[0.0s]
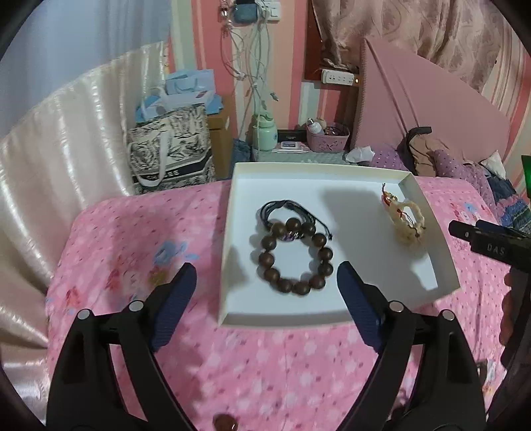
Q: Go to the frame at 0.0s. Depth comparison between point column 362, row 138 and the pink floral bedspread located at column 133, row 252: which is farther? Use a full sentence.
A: Seen from the camera, of point column 362, row 138 and the pink floral bedspread located at column 133, row 252 the further one is point column 362, row 138.
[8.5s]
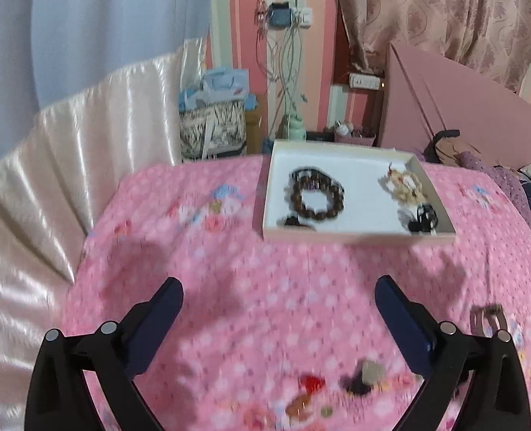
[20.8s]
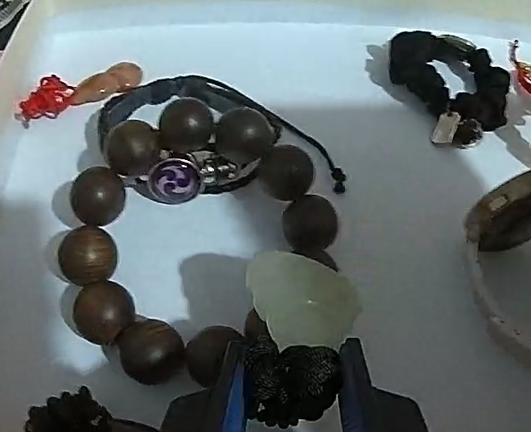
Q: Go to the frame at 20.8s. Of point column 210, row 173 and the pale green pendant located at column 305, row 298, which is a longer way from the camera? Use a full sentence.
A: When point column 210, row 173 and the pale green pendant located at column 305, row 298 are compared by camera distance, the farther is point column 210, row 173.
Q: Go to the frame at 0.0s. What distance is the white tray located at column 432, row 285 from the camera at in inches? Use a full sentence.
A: The white tray located at column 432, row 285 lies at roughly 8.5 inches from the camera.
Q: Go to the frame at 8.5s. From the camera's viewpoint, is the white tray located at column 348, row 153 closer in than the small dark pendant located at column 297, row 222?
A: no
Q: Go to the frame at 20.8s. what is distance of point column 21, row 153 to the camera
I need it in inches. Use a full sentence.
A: Point column 21, row 153 sits 7.5 inches from the camera.
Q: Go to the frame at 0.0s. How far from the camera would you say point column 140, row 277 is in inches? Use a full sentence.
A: The depth of point column 140, row 277 is 8.5 inches.
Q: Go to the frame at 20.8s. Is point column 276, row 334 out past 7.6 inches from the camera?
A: no
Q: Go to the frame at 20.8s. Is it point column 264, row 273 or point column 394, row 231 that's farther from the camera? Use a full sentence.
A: Between point column 264, row 273 and point column 394, row 231, the object deeper in the scene is point column 394, row 231.
